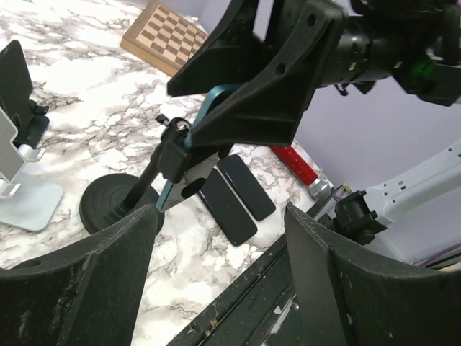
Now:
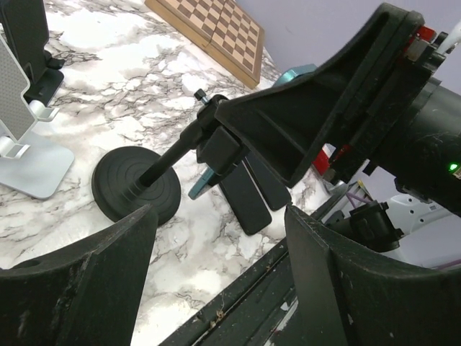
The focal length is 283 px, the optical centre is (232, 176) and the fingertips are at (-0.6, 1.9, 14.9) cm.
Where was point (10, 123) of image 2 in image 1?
[2, 167]
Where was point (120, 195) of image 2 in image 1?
[107, 219]
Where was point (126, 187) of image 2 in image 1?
[111, 211]
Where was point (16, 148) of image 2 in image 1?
[9, 188]
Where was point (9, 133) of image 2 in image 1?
[2, 176]
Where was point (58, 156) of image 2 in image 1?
[49, 191]
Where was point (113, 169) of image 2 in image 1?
[98, 196]
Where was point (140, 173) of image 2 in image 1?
[124, 196]
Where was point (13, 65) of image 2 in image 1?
[1, 118]
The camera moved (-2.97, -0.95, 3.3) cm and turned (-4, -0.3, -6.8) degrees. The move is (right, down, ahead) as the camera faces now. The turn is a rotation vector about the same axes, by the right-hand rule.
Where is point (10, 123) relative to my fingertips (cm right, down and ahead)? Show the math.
Match in image 1: (2, 167)
Lens distortion: small
With the camera's turn undone = (2, 167) rotated by (4, 0.3, 6.8) degrees = (6, 120)
Disparity in x = 6 - 10 = -4 px, too small to triangulate
Depth by eye ≈ 23.1 cm
Right of the camera ≈ -18.4 cm
Down from the camera ≈ -4.4 cm
Offset = (right, down, depth) - fingertips = (-18.4, -4.4, 23.1) - (-0.6, 1.9, 14.9) = (-17.8, -6.3, 8.2) cm
If I closed now, would that point be between the fingertips? no
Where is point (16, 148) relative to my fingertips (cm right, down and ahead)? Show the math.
Match in image 1: (9, 188)
Lens distortion: small
With the camera's turn undone = (9, 188) rotated by (4, 0.3, 6.8) degrees = (12, 142)
Disparity in y = 142 - 148 = -6 px, too small to triangulate
Depth by eye ≈ 23.4 cm
Right of the camera ≈ -18.1 cm
Down from the camera ≈ -2.3 cm
Offset = (right, down, depth) - fingertips = (-18.1, -2.3, 23.4) - (-0.6, 1.9, 14.9) = (-17.5, -4.2, 8.5) cm
If I closed now, would that point be between the fingertips? no
